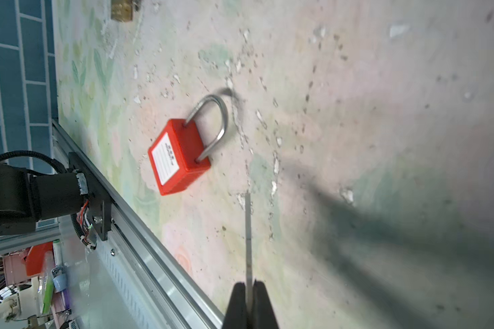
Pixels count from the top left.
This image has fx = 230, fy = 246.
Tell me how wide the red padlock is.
42 mm

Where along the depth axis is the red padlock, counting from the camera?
It's roughly 155 mm from the lens.

